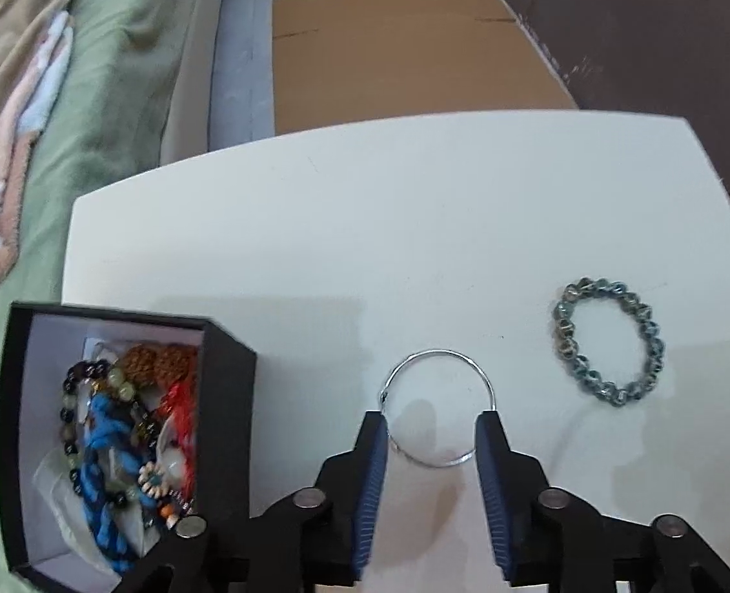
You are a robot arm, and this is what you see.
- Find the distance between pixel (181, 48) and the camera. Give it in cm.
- about 46.7 cm
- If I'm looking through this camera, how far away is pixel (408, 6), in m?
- about 0.889 m
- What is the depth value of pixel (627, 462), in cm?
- about 14.8 cm
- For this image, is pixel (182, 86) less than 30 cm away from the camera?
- no
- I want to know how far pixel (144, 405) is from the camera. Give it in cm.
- about 14.6 cm
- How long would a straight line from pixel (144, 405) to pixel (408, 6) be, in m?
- about 1.147 m
